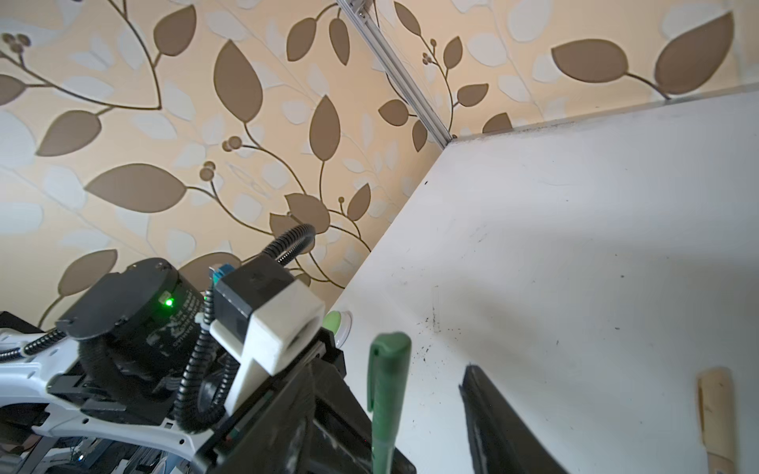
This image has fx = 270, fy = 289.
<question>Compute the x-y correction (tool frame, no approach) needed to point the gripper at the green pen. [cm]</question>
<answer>0.2 centimetres right; 1.4 centimetres up</answer>
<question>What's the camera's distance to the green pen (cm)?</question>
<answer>about 9.0 centimetres</answer>
